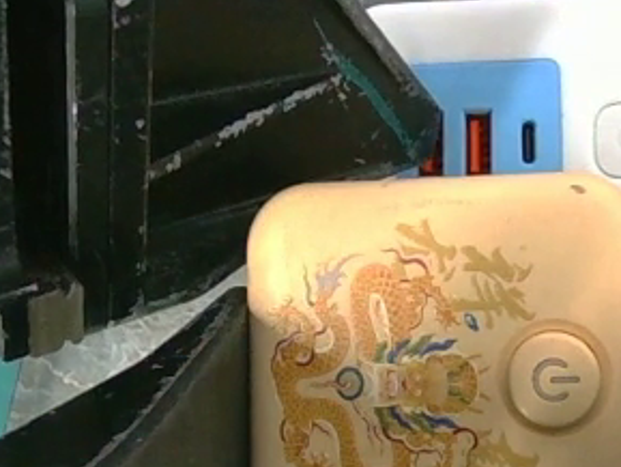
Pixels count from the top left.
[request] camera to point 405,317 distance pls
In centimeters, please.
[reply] Depth: 12.7 cm.
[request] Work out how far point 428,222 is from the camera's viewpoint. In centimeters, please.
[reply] The camera is 12.7 cm from point 428,222.
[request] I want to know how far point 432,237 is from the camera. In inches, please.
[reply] Looks like 5.0 in.
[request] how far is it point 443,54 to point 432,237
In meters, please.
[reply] They're about 0.073 m apart.
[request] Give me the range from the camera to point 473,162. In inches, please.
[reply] Its depth is about 7.3 in.
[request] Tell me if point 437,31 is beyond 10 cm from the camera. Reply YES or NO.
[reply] YES.
